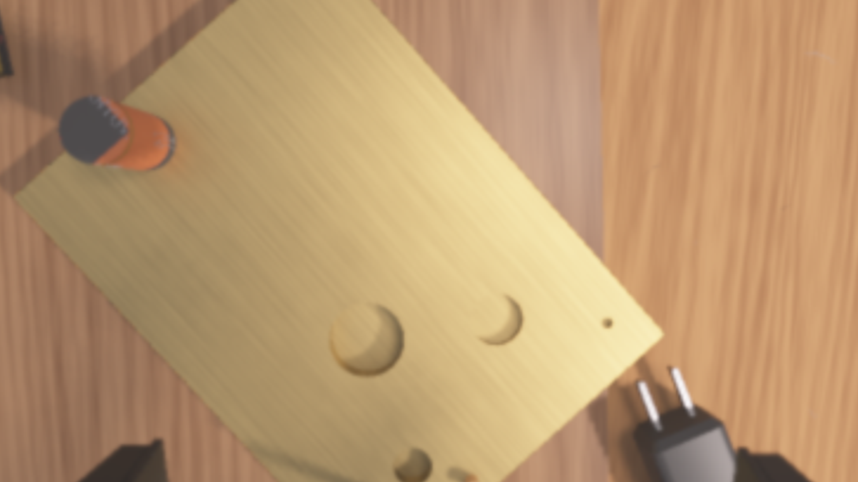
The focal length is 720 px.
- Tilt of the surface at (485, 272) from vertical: 90 deg
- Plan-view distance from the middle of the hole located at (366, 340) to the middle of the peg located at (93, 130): 3.9 inches
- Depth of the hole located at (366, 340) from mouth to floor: 0.4 inches
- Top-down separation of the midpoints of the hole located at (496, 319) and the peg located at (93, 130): 5.2 inches
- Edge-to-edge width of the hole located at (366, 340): 1.0 inches
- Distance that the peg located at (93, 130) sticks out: 1.7 inches
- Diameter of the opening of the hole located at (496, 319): 0.7 inches
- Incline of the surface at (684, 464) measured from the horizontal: 0 deg
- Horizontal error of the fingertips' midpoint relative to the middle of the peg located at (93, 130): 4.3 inches
